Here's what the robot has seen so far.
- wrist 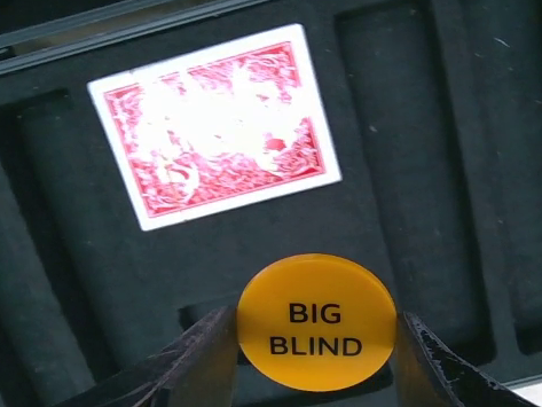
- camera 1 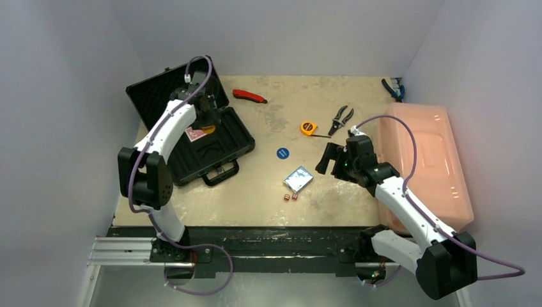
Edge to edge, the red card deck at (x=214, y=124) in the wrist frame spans 0.091 meters.
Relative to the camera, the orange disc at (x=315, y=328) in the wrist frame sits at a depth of 0.145 meters.
